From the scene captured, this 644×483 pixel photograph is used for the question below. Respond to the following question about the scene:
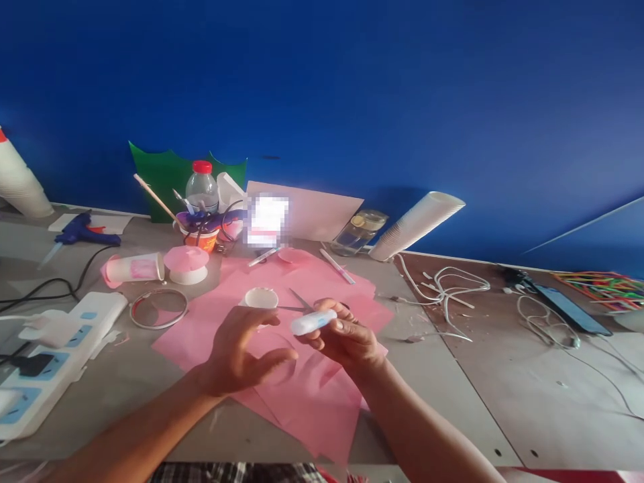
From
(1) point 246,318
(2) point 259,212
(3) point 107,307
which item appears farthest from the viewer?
(2) point 259,212

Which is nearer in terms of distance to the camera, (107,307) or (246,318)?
(246,318)

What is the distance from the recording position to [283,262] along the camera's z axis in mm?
485

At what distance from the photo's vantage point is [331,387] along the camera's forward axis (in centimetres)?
31.1

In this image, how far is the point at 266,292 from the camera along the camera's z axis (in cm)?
32.5

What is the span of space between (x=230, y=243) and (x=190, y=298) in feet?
0.64

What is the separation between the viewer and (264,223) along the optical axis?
46.4 cm

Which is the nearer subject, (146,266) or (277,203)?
(146,266)

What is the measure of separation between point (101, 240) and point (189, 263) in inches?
9.32

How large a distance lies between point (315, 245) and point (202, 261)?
310 mm

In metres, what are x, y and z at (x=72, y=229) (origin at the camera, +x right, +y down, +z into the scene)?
(-0.501, -0.033, 0.323)

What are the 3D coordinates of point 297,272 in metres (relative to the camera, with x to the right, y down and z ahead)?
(-0.057, 0.092, 0.472)

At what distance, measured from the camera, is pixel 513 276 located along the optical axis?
780 millimetres

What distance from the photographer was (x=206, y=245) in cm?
39.5

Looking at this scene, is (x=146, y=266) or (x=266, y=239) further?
(x=266, y=239)

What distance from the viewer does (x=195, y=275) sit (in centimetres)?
35.4

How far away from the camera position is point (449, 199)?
0.49 meters

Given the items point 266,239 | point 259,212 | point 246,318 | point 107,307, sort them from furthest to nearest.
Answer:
1. point 266,239
2. point 259,212
3. point 107,307
4. point 246,318

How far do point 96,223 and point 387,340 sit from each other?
689mm

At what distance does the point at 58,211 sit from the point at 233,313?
56.4 centimetres

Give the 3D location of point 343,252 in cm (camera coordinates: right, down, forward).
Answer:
(5.1, 4.0, 61.4)

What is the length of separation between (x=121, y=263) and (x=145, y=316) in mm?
122

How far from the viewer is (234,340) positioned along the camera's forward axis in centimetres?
19.4
